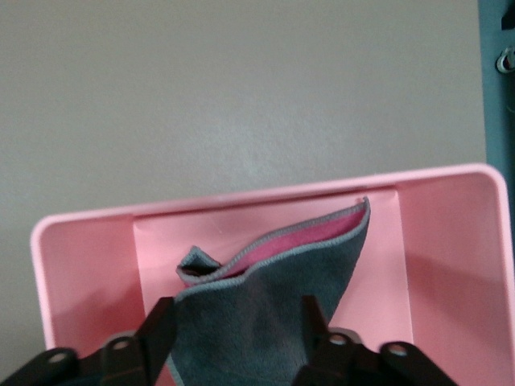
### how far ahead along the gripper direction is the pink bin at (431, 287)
About 0.057 m along the axis.

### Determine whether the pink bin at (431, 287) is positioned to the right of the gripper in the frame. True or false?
True.

